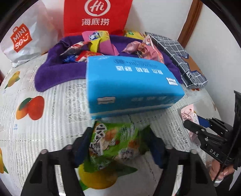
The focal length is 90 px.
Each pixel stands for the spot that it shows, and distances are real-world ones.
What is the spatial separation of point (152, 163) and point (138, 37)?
425 millimetres

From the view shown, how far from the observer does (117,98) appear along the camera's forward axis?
9.6cm

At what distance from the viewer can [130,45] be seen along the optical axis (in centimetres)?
23.5

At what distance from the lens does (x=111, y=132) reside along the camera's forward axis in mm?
97

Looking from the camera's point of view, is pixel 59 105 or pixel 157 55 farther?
pixel 157 55

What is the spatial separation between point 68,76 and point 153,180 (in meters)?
0.229

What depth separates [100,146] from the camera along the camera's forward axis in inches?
3.54

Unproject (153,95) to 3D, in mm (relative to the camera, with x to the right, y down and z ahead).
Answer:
(44, -11, 110)

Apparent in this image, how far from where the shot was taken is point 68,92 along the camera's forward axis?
0.150 m

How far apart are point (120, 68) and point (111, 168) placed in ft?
0.429

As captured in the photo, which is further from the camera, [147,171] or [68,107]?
[68,107]

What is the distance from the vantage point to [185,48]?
1.463 ft

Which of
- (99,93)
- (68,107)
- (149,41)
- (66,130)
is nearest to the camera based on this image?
(99,93)

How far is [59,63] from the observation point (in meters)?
0.159

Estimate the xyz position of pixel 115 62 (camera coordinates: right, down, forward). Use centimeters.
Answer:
(-0.4, -5.8, 12.0)

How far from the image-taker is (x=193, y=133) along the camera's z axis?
0.135m

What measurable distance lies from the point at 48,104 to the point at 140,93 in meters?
0.151
